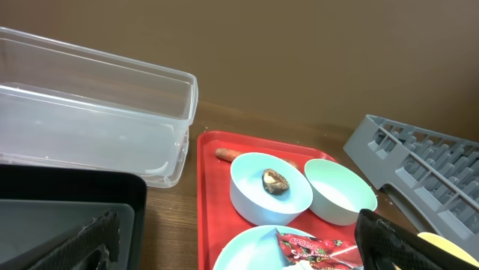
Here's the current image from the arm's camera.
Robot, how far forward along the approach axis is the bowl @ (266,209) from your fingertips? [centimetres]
15.0 cm
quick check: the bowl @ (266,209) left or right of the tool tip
Right
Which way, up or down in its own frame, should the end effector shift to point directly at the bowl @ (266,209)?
Down
